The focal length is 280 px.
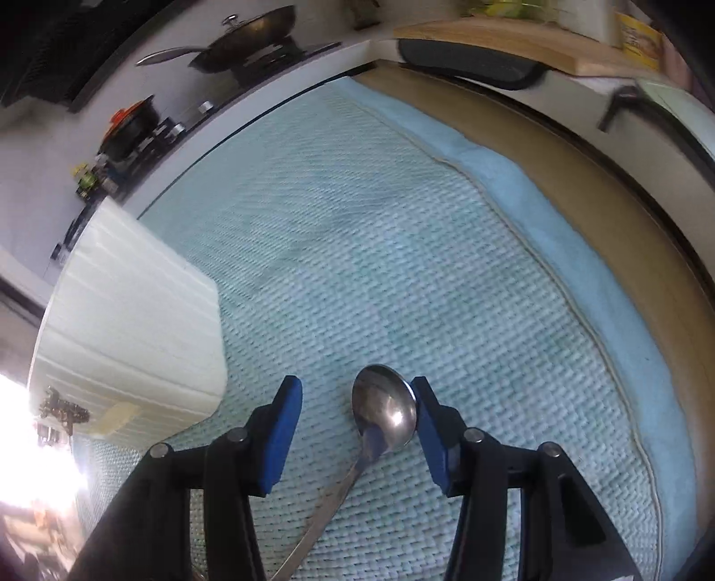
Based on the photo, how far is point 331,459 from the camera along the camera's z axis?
11.3cm

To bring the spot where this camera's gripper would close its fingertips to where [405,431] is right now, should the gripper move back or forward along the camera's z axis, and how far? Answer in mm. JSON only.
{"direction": "back", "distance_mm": 29}

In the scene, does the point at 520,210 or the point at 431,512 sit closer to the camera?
the point at 431,512

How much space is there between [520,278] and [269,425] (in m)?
0.13

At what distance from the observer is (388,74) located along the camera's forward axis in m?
0.30

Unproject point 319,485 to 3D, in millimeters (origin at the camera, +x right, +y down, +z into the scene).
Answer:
(-16, 82, 109)

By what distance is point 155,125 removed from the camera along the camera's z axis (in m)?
0.49

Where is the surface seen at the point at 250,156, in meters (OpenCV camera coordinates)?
(-0.136, -0.203, 0.307)

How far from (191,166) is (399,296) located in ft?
1.66

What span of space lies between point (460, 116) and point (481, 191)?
0.12 metres

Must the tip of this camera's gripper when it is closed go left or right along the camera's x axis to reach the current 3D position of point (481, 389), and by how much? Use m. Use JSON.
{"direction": "right", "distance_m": 0.053}

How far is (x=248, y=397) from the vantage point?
14.5cm

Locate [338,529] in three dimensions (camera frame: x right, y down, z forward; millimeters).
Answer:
(-7, 100, 95)

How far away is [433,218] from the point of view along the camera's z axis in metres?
0.15

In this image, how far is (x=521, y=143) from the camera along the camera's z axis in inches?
5.99

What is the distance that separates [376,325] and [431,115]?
21.4cm

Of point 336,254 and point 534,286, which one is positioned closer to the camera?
point 534,286

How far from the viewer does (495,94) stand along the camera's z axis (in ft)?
0.64

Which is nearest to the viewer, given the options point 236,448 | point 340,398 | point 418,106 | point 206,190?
point 236,448

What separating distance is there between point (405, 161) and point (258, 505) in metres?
0.24

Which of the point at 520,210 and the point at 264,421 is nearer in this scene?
the point at 264,421

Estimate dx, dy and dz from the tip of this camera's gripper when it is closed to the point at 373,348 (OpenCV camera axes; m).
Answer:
(0.009, -0.018, 0.001)

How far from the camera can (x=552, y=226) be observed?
0.384ft

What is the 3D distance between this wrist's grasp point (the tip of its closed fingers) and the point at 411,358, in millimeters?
30

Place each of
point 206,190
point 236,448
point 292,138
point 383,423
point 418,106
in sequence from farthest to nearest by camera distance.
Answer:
point 206,190 → point 292,138 → point 418,106 → point 383,423 → point 236,448

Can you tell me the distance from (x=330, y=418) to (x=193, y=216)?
31.0cm

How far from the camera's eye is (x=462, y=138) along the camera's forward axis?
0.17 m
